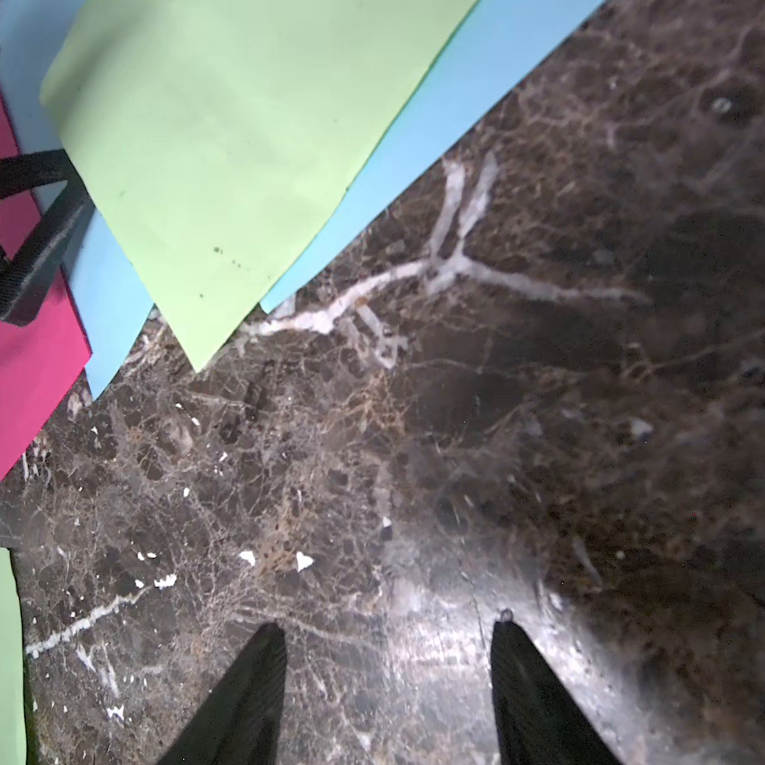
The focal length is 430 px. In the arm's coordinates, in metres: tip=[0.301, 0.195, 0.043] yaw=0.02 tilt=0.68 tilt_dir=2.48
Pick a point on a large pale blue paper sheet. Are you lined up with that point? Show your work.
Large pale blue paper sheet: pixel (512, 33)
Spot straight below the gripper: (447, 577)
Error right in the picture ≈ 0.018 m
Error up in the picture ≈ 0.131 m
Picture right, in the arm's axes = (cos(yaw), sin(yaw)) = (cos(0.02), sin(0.02)) = (1.000, 0.020)
Picture up, in the arm's axes = (-sin(yaw), cos(yaw)) = (-0.020, 1.000)
Move = error right * picture right + error up * picture up = 0.018 * (1.000, 0.020) + 0.131 * (-0.020, 1.000) = (0.015, 0.131) m
Target = tip + move = (0.301, 0.195) + (0.015, 0.131) = (0.316, 0.326) m
Distance to move = sqrt(0.015^2 + 0.131^2) = 0.132 m
Lined up (within 0.02 m)? 0.132 >= 0.02, so no
